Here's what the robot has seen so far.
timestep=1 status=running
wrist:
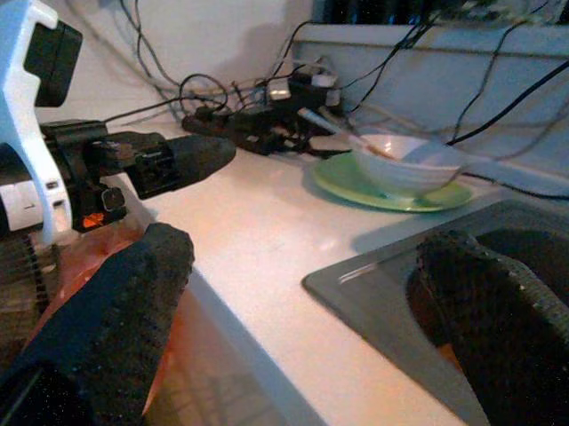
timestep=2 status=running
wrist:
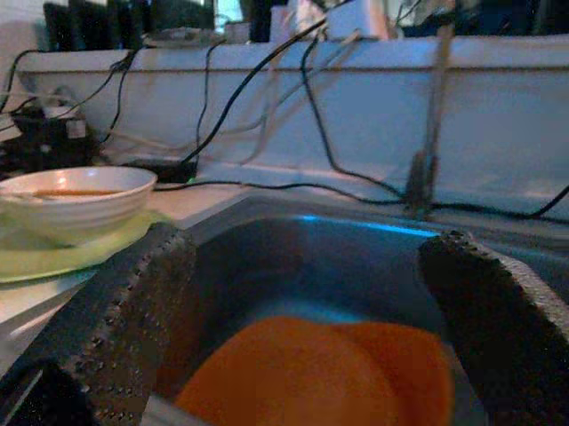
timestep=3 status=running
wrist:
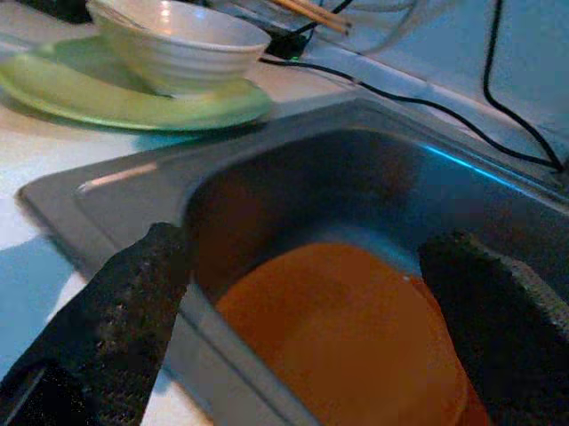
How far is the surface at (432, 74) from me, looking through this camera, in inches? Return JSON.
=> {"estimate_in": 18.5}
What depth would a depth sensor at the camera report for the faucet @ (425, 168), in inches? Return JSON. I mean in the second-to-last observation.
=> {"estimate_in": 18.0}
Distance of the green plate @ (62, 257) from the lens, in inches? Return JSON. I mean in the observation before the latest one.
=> {"estimate_in": 14.2}
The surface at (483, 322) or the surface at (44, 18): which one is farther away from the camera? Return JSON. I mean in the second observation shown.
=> {"estimate": "surface at (44, 18)"}
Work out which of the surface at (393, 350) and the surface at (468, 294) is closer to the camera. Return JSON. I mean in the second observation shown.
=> {"estimate": "surface at (468, 294)"}
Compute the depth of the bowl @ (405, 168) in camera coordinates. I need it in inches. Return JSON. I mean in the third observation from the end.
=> {"estimate_in": 16.9}
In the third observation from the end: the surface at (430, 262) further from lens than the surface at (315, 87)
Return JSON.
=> {"estimate": false}
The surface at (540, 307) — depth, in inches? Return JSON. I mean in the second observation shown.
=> {"estimate_in": 2.5}
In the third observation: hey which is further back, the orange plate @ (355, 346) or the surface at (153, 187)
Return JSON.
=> {"estimate": "orange plate @ (355, 346)"}
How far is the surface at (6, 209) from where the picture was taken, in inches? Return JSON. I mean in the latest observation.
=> {"estimate_in": 7.4}
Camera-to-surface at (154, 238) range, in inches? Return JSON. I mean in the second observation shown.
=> {"estimate_in": 3.3}
